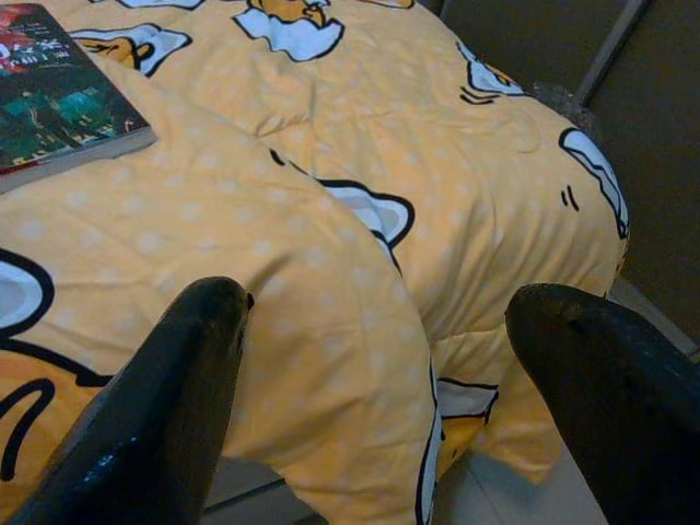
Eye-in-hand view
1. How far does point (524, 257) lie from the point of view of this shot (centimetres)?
38.3 cm from the camera.
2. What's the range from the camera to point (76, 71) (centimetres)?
Close to 30.9 cm.
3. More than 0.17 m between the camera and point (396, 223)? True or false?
true
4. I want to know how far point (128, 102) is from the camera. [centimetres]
Close to 29.6 cm.
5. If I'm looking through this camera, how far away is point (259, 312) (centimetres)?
It's about 25.0 cm away.
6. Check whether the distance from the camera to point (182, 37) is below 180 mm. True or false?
false
